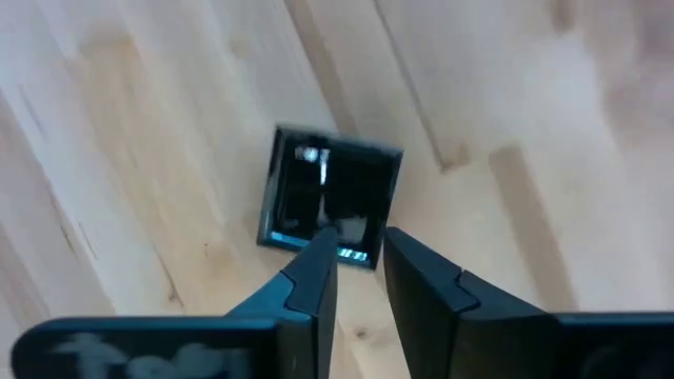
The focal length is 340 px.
Give me the depth of the surface at (563, 104). Give it in cm. No need to be exact. Its depth is about 18 cm.
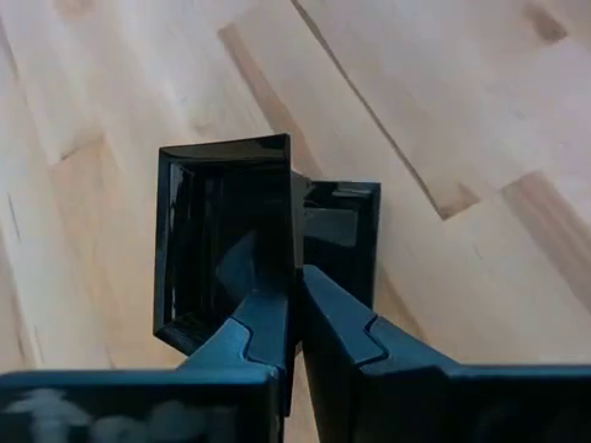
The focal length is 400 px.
Give me the depth of the surface at (403, 278). Give it in cm. No need to be exact. Its depth is about 18 cm.
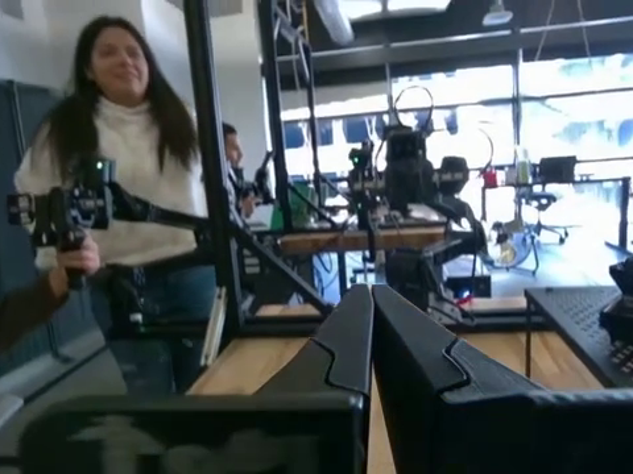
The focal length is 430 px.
Give me the depth of the surface at (259, 420). Give it in cm. No need to be exact. Its depth is about 3 cm.
